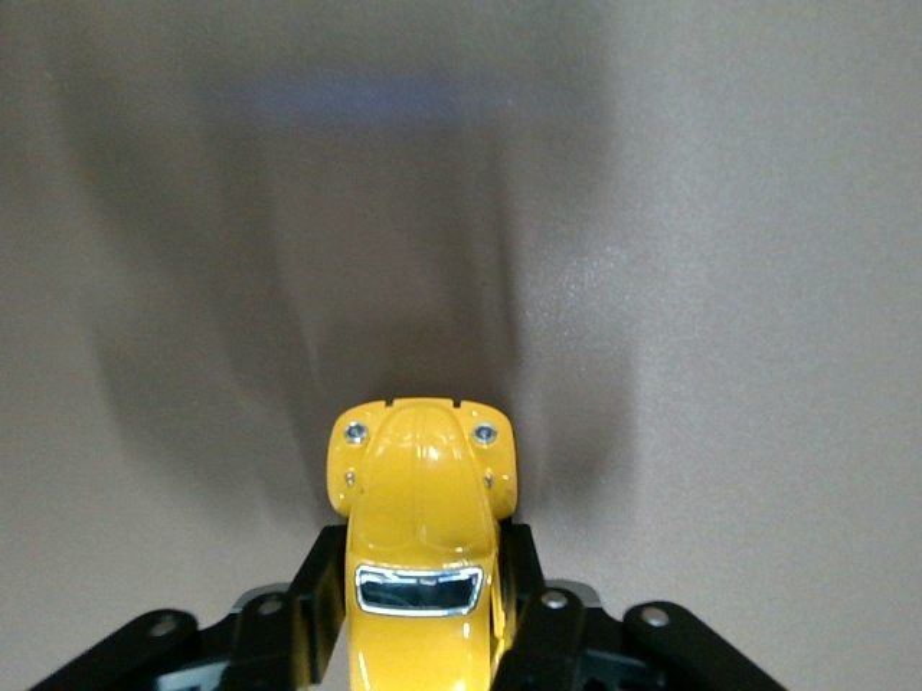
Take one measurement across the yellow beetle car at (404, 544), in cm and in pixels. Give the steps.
Physical size ~ 3.4 cm
Endpoints: (346, 544), (497, 544)
Apparent size = 497 - 346 = 151 px
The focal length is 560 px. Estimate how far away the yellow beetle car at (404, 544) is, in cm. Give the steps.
Depth = focal length * physical size / apparent size = 560 * 3.4 / 151 = 12.6 cm
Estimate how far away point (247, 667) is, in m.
0.09
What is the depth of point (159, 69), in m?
0.12
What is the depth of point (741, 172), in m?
0.13
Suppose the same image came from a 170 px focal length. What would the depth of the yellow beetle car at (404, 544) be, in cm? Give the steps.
Depth = focal length * physical size / apparent size = 170 * 3.4 / 151 = 3.8 cm
